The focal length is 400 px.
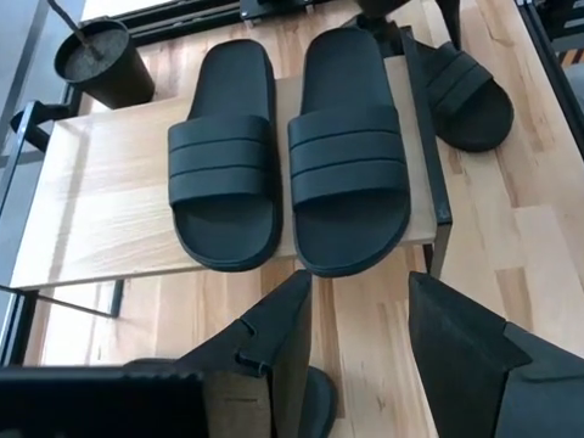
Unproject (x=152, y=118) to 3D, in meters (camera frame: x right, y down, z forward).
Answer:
(-0.148, -0.108, 0.439)

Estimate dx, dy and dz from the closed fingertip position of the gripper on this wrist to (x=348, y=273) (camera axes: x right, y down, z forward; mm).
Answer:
(22, 20, 185)

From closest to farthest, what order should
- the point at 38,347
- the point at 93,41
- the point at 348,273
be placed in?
the point at 348,273 → the point at 38,347 → the point at 93,41

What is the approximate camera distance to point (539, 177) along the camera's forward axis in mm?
446

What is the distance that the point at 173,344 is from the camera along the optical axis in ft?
1.59

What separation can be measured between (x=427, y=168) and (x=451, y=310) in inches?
9.34

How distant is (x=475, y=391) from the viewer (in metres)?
0.06

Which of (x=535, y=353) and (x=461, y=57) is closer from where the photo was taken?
(x=535, y=353)

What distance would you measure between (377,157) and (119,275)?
0.26 m

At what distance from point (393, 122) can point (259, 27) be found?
0.48 metres

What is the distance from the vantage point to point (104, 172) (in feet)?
1.39

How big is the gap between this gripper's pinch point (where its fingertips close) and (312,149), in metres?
0.21

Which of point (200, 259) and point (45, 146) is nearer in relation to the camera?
point (200, 259)

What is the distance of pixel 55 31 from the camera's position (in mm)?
2408

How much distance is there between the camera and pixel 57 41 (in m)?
2.36

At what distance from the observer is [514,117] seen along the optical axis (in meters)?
0.47

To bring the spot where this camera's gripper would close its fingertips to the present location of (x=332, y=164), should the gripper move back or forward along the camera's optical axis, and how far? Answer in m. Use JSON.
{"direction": "forward", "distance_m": 0.187}

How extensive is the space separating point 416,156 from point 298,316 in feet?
0.87

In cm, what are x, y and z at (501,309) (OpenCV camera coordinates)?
(22.4, 9.7, 39.9)

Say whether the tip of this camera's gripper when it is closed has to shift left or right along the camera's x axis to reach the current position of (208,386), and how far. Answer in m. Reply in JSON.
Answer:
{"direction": "left", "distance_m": 0.029}

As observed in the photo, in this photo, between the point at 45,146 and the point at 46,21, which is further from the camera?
the point at 46,21

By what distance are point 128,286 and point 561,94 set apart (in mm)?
620

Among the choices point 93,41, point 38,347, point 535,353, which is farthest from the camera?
point 93,41

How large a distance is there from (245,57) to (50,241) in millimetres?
259

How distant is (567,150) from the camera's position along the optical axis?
1.473 ft

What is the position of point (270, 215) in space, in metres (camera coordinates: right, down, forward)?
(-0.016, -0.002, 0.321)

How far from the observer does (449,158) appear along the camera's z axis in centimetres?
48.8
